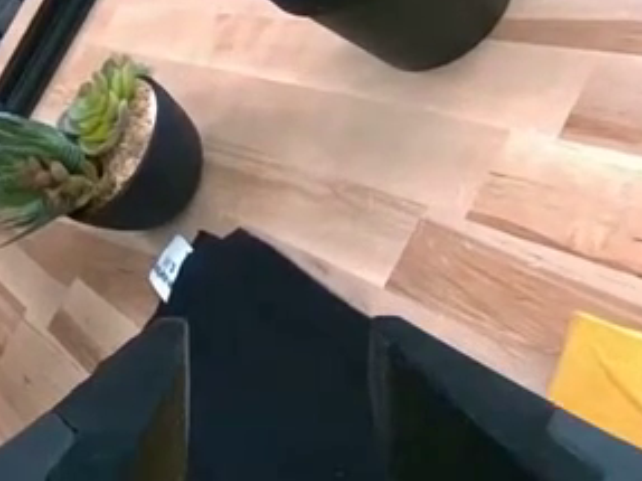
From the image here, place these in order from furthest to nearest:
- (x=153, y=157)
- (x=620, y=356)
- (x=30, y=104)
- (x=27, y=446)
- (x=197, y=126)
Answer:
(x=30, y=104) > (x=197, y=126) > (x=153, y=157) > (x=620, y=356) > (x=27, y=446)

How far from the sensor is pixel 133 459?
66 millimetres

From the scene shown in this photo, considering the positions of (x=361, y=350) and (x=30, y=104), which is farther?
(x=30, y=104)

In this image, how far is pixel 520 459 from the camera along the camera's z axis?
0.220 ft

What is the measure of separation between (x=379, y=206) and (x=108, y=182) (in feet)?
0.540

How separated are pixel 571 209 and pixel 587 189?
10 millimetres

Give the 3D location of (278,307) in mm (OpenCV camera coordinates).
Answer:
(-23, 34, 376)

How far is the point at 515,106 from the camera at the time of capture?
347 mm

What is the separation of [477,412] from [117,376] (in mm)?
39

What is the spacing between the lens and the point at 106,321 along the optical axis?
469 mm

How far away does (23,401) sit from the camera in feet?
1.615

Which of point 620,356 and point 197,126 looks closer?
point 620,356

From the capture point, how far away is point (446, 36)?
1.182 feet

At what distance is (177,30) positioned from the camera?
1.850 ft

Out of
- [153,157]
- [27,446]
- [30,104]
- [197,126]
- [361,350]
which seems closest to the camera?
[27,446]

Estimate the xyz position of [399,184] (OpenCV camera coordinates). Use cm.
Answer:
(3.7, -2.8, 36.9)

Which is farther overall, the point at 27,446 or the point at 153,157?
the point at 153,157

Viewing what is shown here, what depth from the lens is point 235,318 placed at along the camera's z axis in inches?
15.23

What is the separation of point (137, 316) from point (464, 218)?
22.0 centimetres

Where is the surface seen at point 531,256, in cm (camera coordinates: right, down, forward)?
(8.5, 0.6, 31.4)

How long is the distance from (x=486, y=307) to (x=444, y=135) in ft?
0.307

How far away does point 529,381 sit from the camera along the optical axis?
0.966 ft

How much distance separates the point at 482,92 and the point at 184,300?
0.196m
